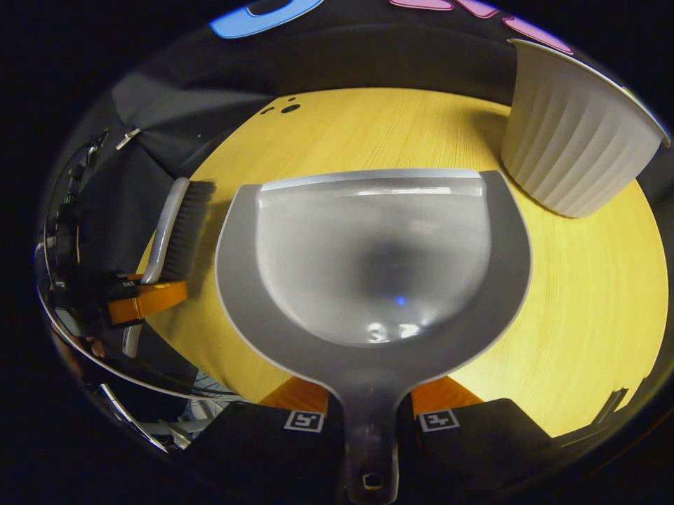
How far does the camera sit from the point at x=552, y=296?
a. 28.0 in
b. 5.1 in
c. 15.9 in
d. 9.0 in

b.

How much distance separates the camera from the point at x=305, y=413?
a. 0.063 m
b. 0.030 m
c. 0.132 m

a.

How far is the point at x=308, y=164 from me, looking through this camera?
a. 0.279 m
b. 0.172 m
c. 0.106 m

a.

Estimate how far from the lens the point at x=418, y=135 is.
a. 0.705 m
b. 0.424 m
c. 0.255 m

c.

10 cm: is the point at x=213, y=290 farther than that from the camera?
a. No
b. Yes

b.

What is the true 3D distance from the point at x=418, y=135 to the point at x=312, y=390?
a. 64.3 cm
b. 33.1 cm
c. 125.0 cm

b.

